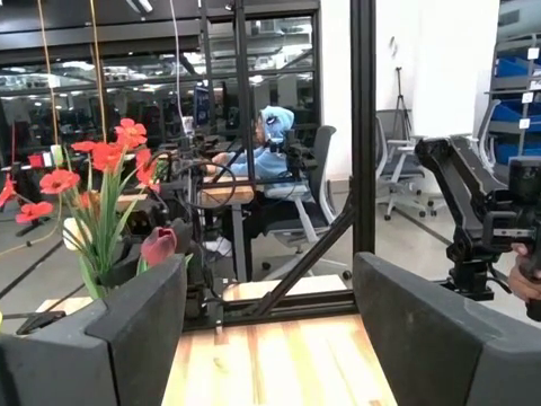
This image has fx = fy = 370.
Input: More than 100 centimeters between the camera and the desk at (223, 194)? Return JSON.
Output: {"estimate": true}
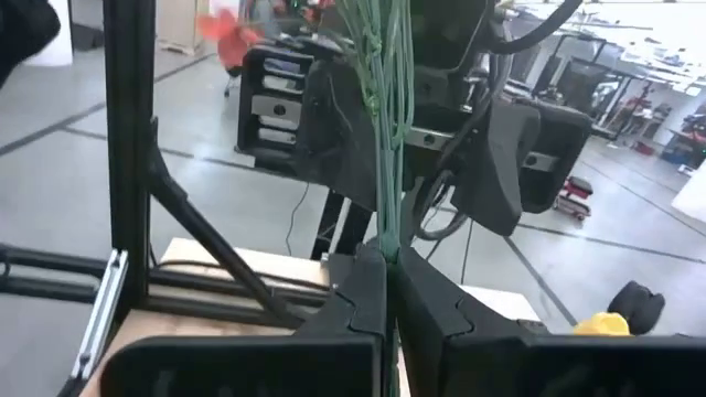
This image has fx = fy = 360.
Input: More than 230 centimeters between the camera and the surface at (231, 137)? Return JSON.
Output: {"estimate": true}
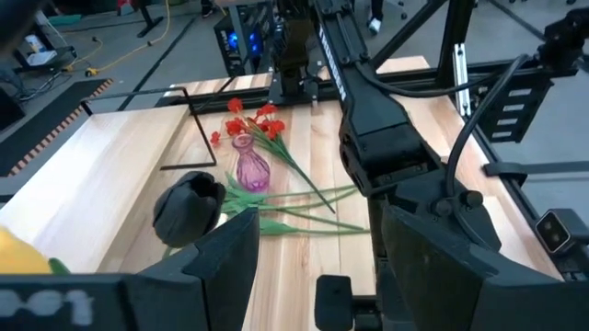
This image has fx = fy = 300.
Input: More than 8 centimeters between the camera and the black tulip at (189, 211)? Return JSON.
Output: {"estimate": true}
